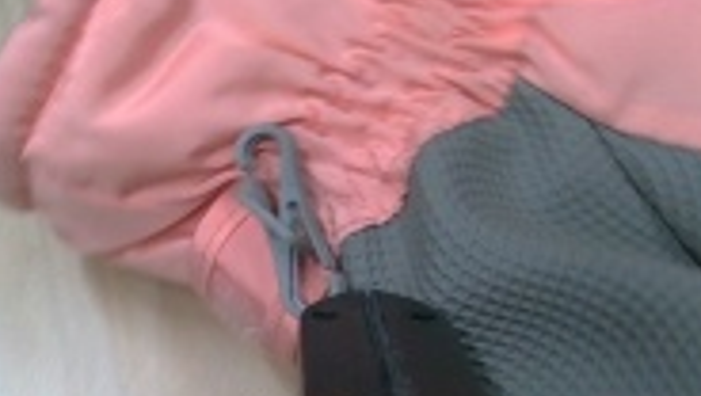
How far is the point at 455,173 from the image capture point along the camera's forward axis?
0.093 m

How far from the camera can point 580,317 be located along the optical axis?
0.085 m

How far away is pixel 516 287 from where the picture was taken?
0.086 m

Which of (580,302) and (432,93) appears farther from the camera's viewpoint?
(432,93)

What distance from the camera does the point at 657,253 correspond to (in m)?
0.091

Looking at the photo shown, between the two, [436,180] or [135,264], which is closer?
[436,180]

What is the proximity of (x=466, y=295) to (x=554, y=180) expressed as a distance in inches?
0.68

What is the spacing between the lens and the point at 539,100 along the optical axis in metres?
0.098

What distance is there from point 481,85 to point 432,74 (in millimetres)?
13

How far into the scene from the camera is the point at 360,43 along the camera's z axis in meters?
0.118

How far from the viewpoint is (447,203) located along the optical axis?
0.296 ft

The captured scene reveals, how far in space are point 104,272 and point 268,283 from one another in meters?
0.057

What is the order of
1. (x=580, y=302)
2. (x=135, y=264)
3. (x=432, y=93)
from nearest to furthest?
(x=580, y=302) → (x=432, y=93) → (x=135, y=264)

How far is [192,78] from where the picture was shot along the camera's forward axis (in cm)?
11.4

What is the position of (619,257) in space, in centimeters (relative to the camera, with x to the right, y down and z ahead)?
(2.7, 0.6, 8.5)

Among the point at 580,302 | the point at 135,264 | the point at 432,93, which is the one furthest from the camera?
the point at 135,264

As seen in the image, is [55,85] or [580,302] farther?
[55,85]

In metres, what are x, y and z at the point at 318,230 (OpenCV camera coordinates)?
(-0.004, 0.004, 0.095)

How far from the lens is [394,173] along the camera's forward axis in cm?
9.8

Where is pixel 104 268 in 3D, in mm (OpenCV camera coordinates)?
(-45, 13, 149)

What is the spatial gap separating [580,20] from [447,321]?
37mm

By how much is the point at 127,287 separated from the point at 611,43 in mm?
91

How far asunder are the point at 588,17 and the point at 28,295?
10.5 centimetres
